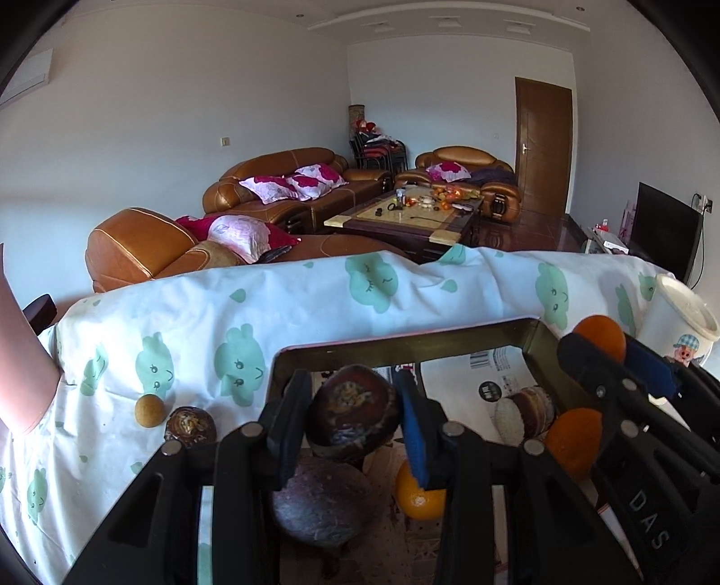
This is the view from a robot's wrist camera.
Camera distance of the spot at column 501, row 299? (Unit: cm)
Approx. 20.6 cm.
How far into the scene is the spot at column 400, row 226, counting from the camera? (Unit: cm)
Approx. 145.5 cm.
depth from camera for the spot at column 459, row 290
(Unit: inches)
Approx. 8.1 in.
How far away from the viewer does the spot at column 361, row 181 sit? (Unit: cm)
Approx. 303.4 cm.
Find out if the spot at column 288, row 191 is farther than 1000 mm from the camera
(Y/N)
Y.
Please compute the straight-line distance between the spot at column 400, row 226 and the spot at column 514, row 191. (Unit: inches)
Approx. 84.4 in.
